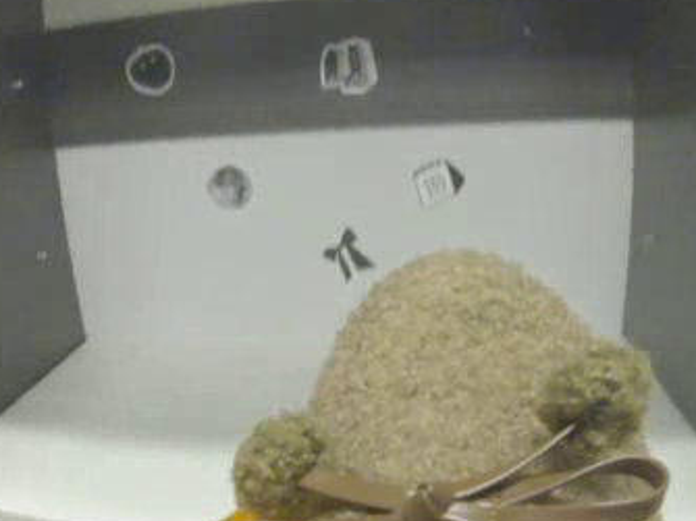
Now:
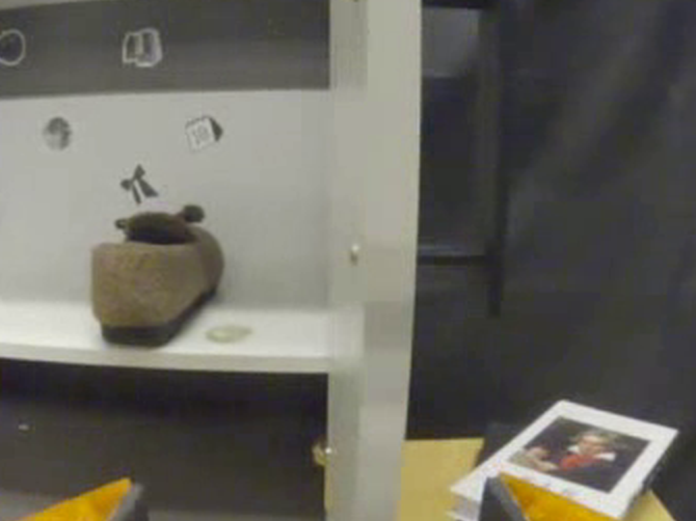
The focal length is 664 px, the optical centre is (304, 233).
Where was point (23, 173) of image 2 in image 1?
[185, 243]
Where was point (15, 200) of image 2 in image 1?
[176, 280]
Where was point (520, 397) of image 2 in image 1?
out of view
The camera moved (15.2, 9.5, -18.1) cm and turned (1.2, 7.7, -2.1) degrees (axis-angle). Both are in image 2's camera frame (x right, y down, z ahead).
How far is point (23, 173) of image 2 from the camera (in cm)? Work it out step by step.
Same point in image 1: (185, 243)
Lens distortion: too large to triangulate
Depth by eye: about 73.4 cm
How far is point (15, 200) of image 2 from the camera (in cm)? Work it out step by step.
Same point in image 1: (176, 280)
Lens distortion: too large to triangulate
Depth by eye: about 74.3 cm
